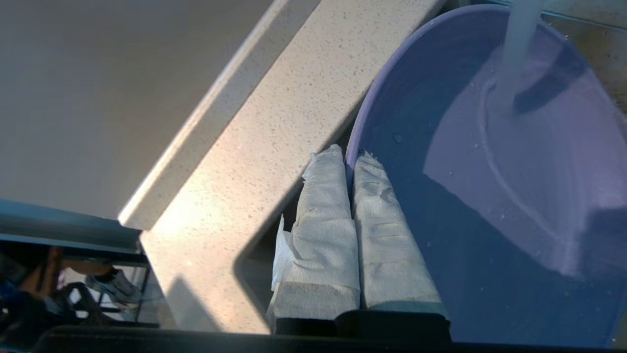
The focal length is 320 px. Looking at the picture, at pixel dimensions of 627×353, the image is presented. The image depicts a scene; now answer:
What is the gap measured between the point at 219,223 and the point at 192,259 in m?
0.056

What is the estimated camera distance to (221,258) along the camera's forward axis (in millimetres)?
368

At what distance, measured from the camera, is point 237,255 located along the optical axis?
359 mm

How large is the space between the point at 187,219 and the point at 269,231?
12.9 cm

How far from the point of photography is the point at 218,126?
416 mm

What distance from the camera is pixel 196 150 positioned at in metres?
0.420

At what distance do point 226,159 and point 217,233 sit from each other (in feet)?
0.312

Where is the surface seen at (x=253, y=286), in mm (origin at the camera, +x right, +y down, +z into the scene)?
(-67, 118, 341)

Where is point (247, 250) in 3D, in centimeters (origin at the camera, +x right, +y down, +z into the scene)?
(-7.7, 8.2, 35.6)

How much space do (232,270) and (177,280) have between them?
0.283 feet

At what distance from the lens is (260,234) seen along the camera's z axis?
1.165 feet

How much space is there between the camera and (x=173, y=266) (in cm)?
39.8

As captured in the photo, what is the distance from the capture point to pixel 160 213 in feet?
1.425

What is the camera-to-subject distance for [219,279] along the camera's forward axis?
0.361 meters

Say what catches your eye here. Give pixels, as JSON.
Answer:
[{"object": "lavender plate", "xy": [499, 186]}]
